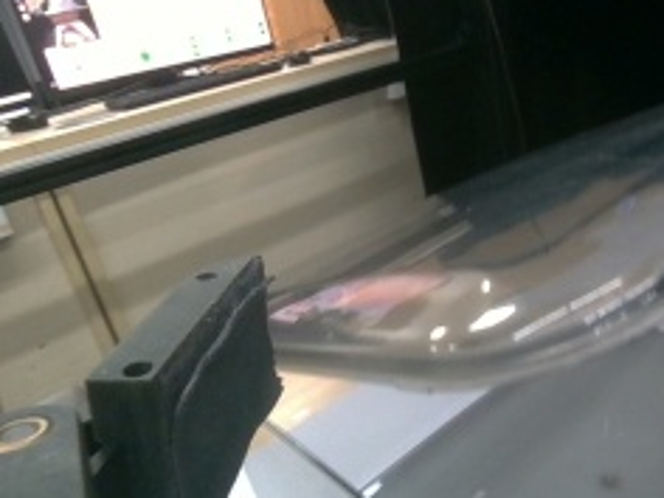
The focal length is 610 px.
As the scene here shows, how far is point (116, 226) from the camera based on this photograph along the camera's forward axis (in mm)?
1365

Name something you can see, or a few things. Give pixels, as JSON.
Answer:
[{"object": "bent lid", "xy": [609, 243]}]

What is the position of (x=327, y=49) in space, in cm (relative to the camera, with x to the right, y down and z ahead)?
(-0.6, -59.5, 184.3)

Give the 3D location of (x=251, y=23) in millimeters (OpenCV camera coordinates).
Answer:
(-214, -622, 1738)

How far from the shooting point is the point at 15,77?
1495 millimetres

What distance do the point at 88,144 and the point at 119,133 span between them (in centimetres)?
7.3

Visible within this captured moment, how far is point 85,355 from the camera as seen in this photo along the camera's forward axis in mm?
1372

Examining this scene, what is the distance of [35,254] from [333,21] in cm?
128.4

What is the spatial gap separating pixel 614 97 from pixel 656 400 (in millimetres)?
1280

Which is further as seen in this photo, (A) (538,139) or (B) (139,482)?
(A) (538,139)

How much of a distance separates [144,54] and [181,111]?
0.345m

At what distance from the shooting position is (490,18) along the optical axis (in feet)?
4.251

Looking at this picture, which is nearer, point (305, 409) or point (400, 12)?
point (305, 409)

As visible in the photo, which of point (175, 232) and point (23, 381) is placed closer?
point (23, 381)

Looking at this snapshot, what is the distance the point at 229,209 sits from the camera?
1.506 m

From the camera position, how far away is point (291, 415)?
32.8 cm

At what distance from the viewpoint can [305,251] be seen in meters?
1.661

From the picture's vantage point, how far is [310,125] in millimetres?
1592
